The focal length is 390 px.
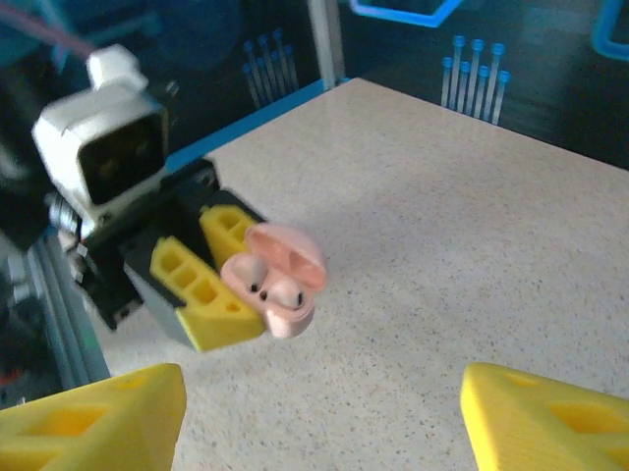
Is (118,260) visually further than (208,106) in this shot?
No

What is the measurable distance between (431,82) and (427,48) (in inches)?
2.49

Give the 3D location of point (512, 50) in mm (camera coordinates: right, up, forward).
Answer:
(303, 292, 587)

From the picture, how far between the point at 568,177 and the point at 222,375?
21.43 inches

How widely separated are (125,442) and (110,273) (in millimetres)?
145

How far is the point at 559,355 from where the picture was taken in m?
0.379

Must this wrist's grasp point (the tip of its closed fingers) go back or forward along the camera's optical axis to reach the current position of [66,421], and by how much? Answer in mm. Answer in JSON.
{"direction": "back", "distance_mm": 22}

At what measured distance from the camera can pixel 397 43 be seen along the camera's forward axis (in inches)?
29.85

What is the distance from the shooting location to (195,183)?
0.216 meters

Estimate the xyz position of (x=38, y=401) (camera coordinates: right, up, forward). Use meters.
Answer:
(-0.051, -0.030, 0.070)

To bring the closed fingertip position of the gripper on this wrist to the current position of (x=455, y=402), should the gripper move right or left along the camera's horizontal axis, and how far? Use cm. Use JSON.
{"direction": "right", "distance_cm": 13.2}

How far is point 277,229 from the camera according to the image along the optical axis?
18.2 cm

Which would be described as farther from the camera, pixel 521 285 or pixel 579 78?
pixel 579 78

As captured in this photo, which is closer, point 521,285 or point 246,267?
point 246,267

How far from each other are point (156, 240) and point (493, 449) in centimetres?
16.3

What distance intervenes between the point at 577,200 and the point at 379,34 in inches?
19.92

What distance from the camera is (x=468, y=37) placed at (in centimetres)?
63.4

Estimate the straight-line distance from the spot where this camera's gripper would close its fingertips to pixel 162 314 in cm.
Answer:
12.3

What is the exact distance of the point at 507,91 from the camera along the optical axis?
0.627 m

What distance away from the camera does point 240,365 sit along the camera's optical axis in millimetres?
430

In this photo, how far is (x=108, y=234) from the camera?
7.31 inches

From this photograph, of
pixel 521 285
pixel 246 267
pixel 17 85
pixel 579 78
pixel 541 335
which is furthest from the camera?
pixel 579 78

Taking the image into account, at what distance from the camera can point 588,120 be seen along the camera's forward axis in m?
0.552

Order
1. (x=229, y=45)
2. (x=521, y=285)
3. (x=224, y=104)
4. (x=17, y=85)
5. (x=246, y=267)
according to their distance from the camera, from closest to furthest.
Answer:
(x=246, y=267) < (x=17, y=85) < (x=521, y=285) < (x=229, y=45) < (x=224, y=104)

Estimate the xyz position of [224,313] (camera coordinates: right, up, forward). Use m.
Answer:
(-0.041, -0.033, 0.173)

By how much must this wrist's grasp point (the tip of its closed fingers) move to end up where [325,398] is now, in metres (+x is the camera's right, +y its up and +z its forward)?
(0.009, -0.127, 0.295)

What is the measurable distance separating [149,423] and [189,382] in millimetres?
386
